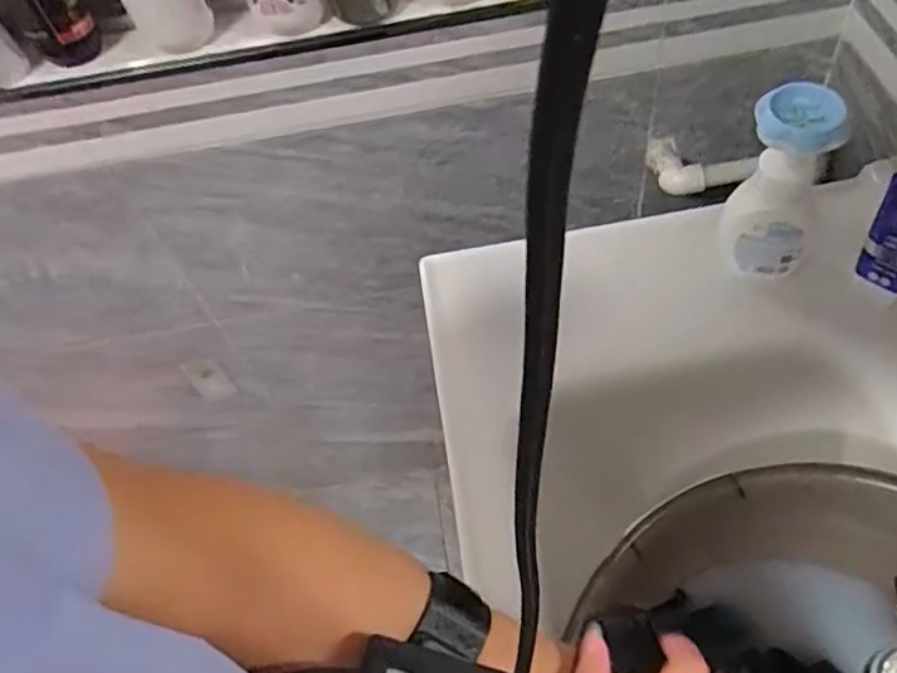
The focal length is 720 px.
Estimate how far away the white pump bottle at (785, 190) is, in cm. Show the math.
Opposite edges: (813, 82), (754, 277)
Real size ≈ 18.2 cm
Apparent size = √((813 − 754)² + (277 − 82)²) = 204 px
Depth = focal length × real size / apparent size = 720 × 18.2 / 204 = 64.2 cm
